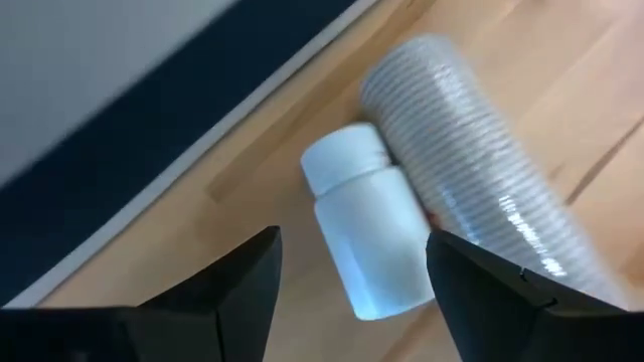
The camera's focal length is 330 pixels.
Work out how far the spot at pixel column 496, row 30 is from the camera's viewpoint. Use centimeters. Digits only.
17.9
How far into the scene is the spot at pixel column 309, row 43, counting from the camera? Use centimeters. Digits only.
16.9
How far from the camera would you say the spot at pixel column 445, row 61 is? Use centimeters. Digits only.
12.9
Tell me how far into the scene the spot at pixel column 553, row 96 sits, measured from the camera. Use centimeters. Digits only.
16.9
